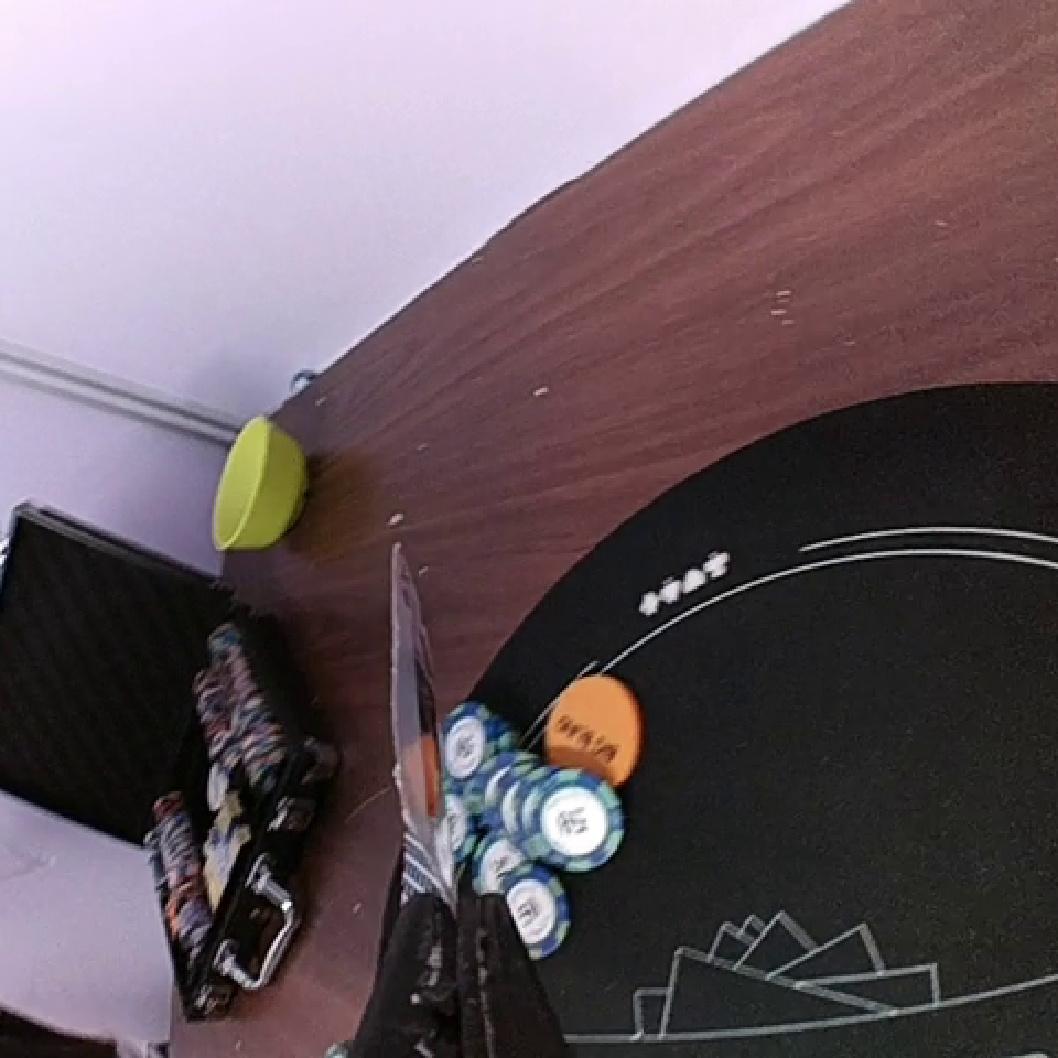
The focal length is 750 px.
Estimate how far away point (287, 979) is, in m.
0.438
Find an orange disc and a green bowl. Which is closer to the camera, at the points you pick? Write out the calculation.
Orange disc: at (596, 721), depth ~ 27.7 cm
Green bowl: at (263, 474), depth ~ 55.9 cm
Compare the depths: 27.7 < 55.9
Closer: orange disc
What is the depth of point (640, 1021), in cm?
21.9
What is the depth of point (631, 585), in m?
0.286
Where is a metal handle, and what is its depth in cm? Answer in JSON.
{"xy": [263, 882], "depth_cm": 44.3}
